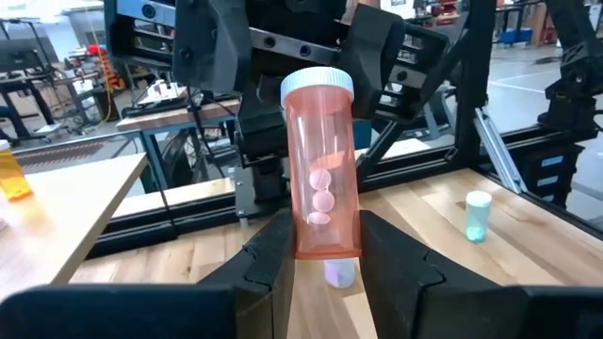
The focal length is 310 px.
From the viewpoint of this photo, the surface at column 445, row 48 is seven inches away.
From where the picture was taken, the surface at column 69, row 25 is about one hundred eighty-five inches away.
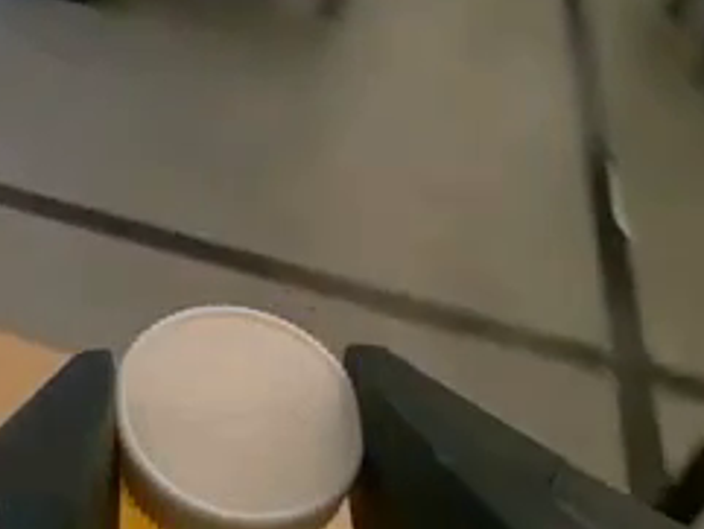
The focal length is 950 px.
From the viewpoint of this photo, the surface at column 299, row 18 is one hundred fourteen inches away.
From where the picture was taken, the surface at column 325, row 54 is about one hundred eight inches away.
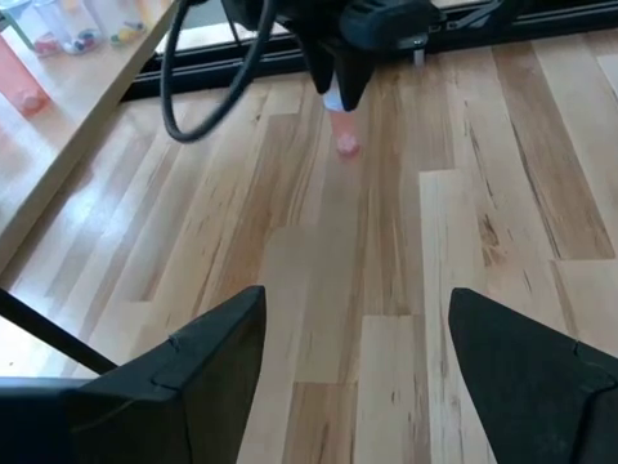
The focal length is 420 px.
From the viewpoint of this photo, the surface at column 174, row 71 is twenty-three inches away.
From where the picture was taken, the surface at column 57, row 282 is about fifteen inches away.
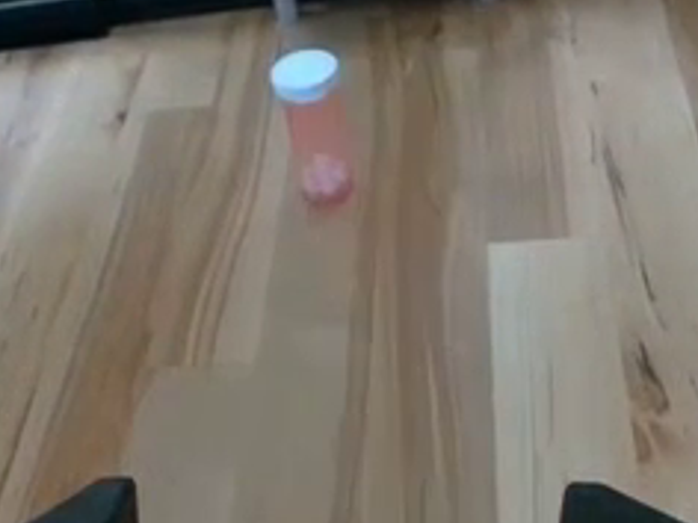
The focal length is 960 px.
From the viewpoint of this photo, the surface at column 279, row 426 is thirteen inches away.
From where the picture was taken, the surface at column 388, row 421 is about thirteen inches away.
